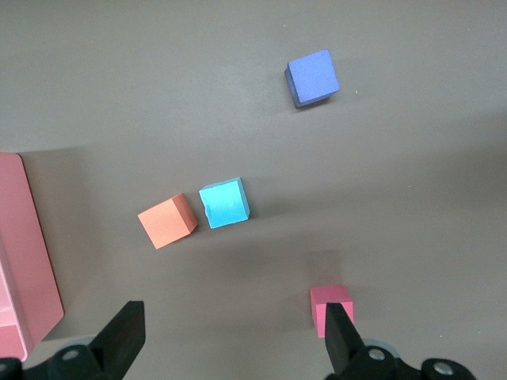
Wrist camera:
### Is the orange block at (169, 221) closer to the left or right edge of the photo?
left

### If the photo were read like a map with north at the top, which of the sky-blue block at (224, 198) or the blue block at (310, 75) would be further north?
the blue block

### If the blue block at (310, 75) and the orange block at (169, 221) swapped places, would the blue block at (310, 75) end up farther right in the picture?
no

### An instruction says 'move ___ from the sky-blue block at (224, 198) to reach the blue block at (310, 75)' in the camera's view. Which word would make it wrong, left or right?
left

